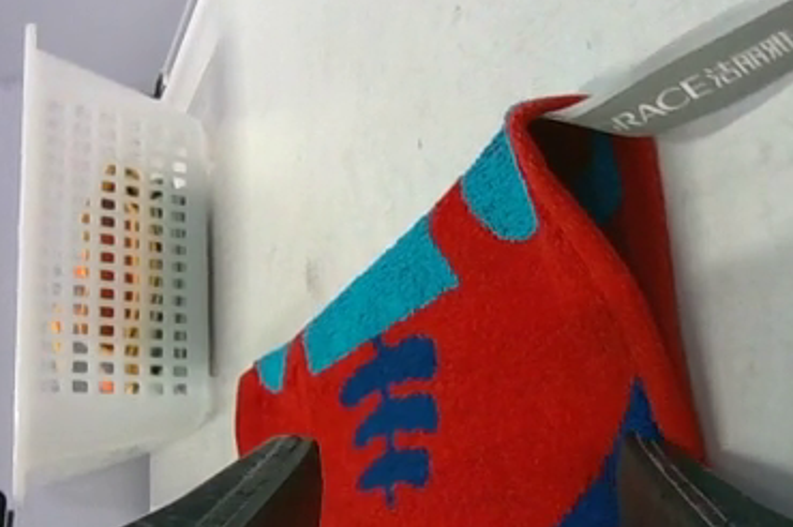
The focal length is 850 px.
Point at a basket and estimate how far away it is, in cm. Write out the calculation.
Location: (112, 363)
Edge pixels: (112, 461), (119, 86)
Apparent size = √((119 - 112)² + (461 - 86)²) = 375 px
Actual size ≈ 22.1 cm
Distance from the camera = focal length × actual size / apparent size = 850 × 22.1 / 375 = 50.1 cm
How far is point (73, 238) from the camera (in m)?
0.460
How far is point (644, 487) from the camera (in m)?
0.127
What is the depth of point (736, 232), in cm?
14.0
